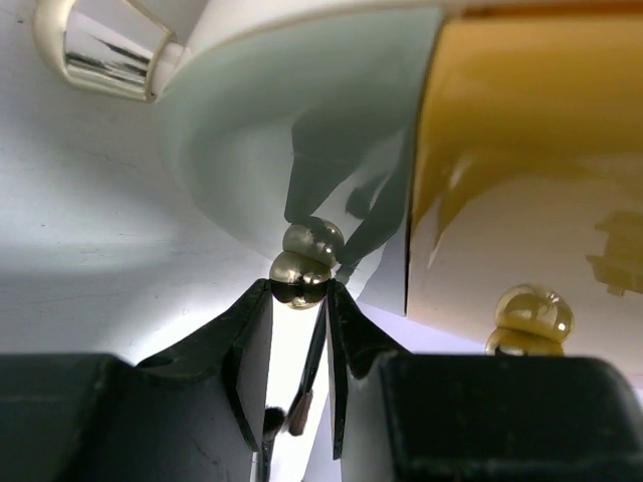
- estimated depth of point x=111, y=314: 13.9 centimeters
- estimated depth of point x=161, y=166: 14.1 centimeters
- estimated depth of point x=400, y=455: 3.2 centimeters
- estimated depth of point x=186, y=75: 9.3 centimeters
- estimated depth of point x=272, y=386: 34.7 centimeters
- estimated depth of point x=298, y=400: 45.1 centimeters
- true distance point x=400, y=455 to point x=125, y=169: 12.3 centimeters
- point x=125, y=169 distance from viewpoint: 12.6 centimeters
